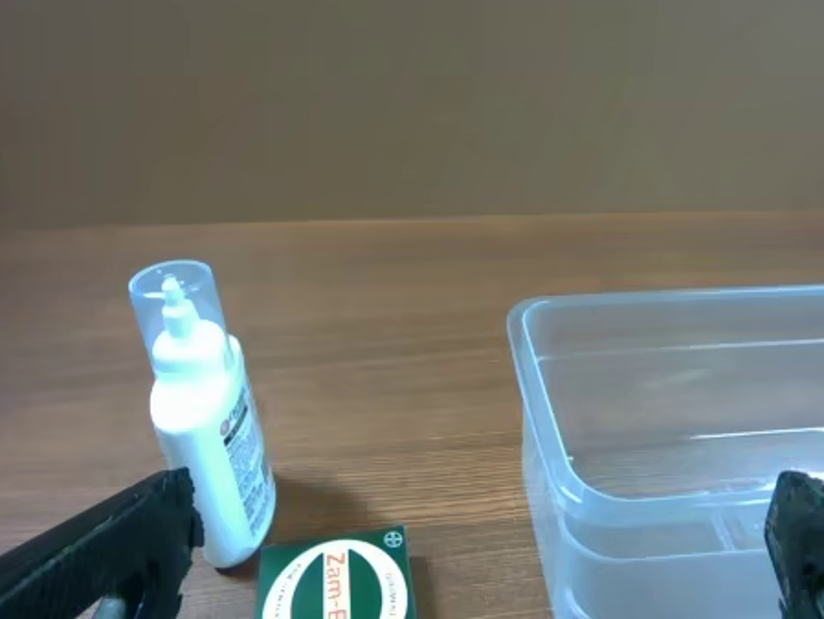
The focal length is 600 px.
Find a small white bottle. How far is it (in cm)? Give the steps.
Location: (204, 419)
Edge pixels: (155, 425), (253, 400)
Size in the image = √((253 − 155)² + (425 − 400)²) = 101 px
Physical size ≈ 3.9 cm
Distance from the camera = focal length × physical size / size in the image = 600 × 3.9 / 101 = 23.2 cm
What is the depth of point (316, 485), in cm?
31.3
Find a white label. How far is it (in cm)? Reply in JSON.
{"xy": [241, 425], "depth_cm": 24.9}
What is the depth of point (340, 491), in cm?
31.1
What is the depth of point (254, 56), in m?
0.513
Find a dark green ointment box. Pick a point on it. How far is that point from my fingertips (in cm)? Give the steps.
Where the fingertips would meet: at (480, 500), depth ≈ 9.5 cm
Dark green ointment box: at (331, 579), depth ≈ 23.9 cm
Ahead = object depth − fingertip depth = 23.9 − 9.5 = 14.4 cm
Right of the fingertips ≈ -6.2 cm
Down from the fingertips ≈ 8.3 cm
Straight-line distance = √(ahead² + right² + down²) = √(14.4² + (-6.2)² + 8.3²) = 17.7 cm
